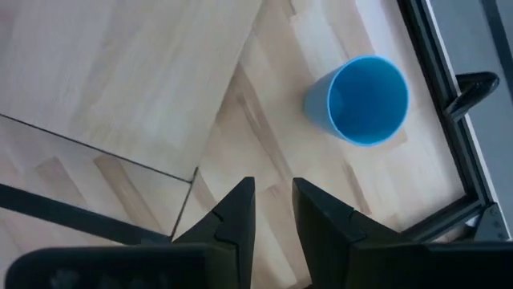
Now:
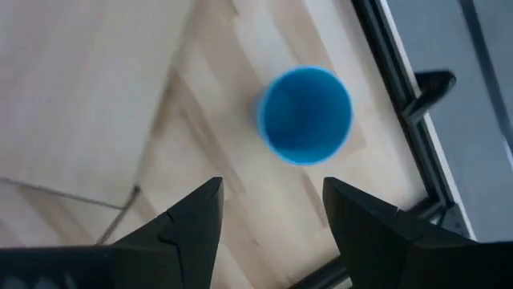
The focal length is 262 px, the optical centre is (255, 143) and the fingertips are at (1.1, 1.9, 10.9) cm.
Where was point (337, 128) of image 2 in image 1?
[392, 114]
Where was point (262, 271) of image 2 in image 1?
[298, 252]
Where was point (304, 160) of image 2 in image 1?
[362, 140]
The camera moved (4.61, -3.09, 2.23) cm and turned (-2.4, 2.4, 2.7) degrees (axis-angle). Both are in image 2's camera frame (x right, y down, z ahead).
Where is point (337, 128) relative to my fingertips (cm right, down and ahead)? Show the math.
In image 1: (392, 114)
Lens distortion: small
Corrected for the turn = (392, 114) rotated by (2.4, -2.4, -2.7) degrees = (377, 97)
Disparity in x = 377 - 337 = 40 px
Pixels from centre = 377 - 255 = 122 px
Depth = (focal length · move right - pixels from centre · move ahead) / disparity = (262 · 4.61 - 122 · 2.23) / 40 = (1207.82 - 272.06) / 40 = 935.76 / 40 = 23.4 cm
Right of the camera = (x - centre x) · depth / focal length = (337 - 255) · 23.4 / 262 = 7.3 cm
Down from the camera = (y - centre y) · depth / focal length = (128 - 143) · 23.4 / 262 = -1.3 cm
From the fingertips = (right, down, depth) - fingertips = (7.3, -1.3, 23.4) - (1.1, 1.9, 10.9) = (6.2, -3.2, 12.5) cm
Would the fingertips close on that exact spot? no
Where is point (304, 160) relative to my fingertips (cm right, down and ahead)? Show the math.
In image 1: (362, 140)
Lens distortion: small
Corrected for the turn = (362, 140) rotated by (2.4, -2.4, -2.7) degrees = (349, 124)
Disparity in x = 349 - 304 = 45 px
Pixels from centre = 349 - 255 = 94 px
Depth = (focal length · move right - pixels from centre · move ahead) / disparity = (262 · 4.61 - 94 · 2.23) / 45 = (1207.82 - 209.62) / 45 = 998.2 / 45 = 22.2 cm
Right of the camera = (x - centre x) · depth / focal length = (304 - 255) · 22.2 / 262 = 4.2 cm
Down from the camera = (y - centre y) · depth / focal length = (160 - 143) · 22.2 / 262 = 1.4 cm
From the fingertips = (right, down, depth) - fingertips = (4.2, 1.4, 22.2) - (1.1, 1.9, 10.9) = (3.1, -0.5, 11.3) cm
Would the fingertips close on that exact spot? no
